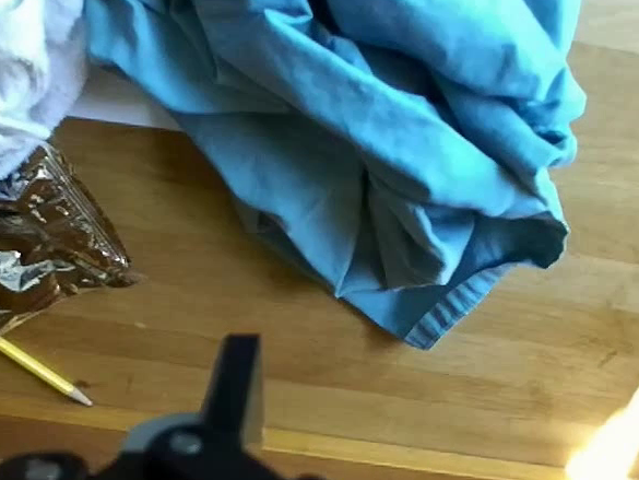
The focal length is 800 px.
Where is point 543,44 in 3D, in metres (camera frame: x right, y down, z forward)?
(0.085, -0.074, 0.305)

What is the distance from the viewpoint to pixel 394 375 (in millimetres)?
493

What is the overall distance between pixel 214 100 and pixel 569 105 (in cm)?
15.1

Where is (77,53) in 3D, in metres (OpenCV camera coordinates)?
(-0.106, -0.082, 0.356)

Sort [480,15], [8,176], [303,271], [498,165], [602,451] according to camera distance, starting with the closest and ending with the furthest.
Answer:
1. [480,15]
2. [498,165]
3. [8,176]
4. [303,271]
5. [602,451]

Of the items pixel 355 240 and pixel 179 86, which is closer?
pixel 179 86

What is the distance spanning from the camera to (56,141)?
41.9 cm

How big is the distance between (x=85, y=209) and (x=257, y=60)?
5.88 inches

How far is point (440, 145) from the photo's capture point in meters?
0.31

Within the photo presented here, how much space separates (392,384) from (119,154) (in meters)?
0.21

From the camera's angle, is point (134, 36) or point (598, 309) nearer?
point (134, 36)

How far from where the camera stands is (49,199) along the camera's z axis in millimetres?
405

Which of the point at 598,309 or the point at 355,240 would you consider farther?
the point at 598,309

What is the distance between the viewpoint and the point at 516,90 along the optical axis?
307 mm

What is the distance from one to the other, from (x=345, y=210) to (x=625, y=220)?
0.513 feet

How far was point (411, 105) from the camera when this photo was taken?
30.8 cm

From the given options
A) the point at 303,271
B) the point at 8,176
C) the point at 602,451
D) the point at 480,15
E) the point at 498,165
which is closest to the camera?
the point at 480,15

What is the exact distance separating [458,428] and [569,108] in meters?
0.26

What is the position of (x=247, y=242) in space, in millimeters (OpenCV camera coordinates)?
(-40, 1, 447)

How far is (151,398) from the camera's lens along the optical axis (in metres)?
0.51

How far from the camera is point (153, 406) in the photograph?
0.51 metres

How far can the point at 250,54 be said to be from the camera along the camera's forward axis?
0.31 m

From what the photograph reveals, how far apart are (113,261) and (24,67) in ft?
0.42
